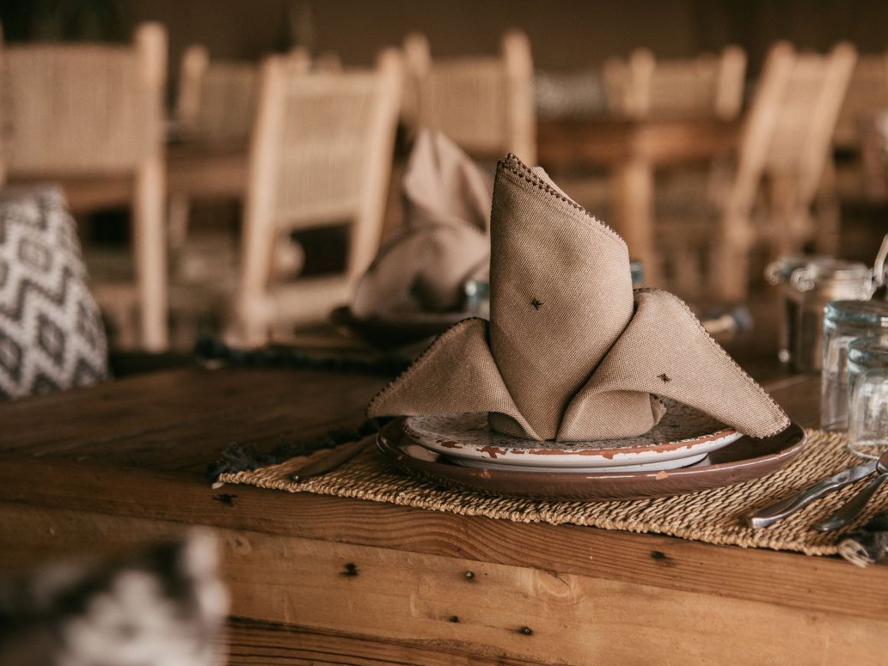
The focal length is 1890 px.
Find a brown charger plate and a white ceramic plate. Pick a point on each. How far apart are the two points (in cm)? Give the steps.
Brown charger plate: pixel (598, 481), depth ~ 123.6 cm
White ceramic plate: pixel (583, 455), depth ~ 124.2 cm
Offset in the image plane ~ 1.9 cm
Depth offset = 124.2 - 123.6 = 0.6 cm
Distance = sqrt(offset in the image plane**2 + depth offset**2) = sqrt(1.9**2 + 0.6**2) = 2.0 cm
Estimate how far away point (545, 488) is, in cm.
124.2
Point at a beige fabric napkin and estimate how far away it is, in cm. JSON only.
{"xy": [572, 337], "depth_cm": 126.3}
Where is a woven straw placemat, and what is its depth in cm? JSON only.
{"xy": [686, 506], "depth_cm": 126.1}
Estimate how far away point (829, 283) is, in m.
1.73
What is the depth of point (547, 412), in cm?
126.7
